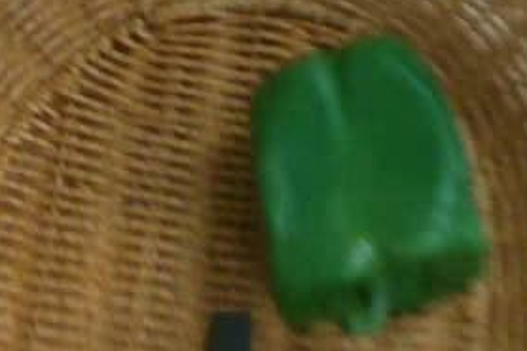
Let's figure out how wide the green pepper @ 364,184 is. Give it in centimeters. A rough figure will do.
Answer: 6 cm
